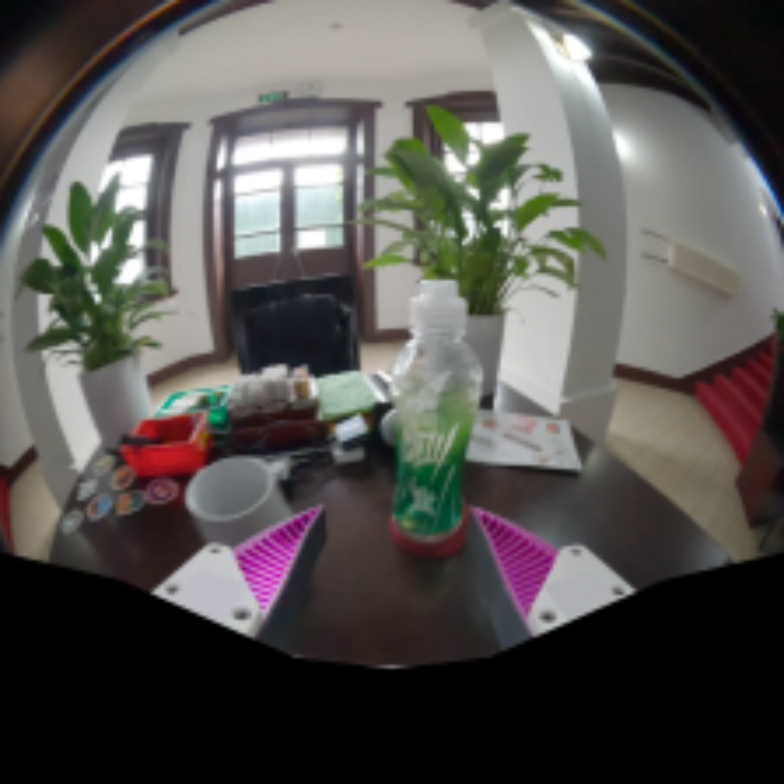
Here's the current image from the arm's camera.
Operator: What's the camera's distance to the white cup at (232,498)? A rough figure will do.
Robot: 26 cm.
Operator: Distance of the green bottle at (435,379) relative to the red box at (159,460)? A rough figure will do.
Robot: 39 cm.
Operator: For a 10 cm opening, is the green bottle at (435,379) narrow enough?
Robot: Yes.
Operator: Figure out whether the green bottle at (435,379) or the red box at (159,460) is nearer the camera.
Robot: The green bottle.
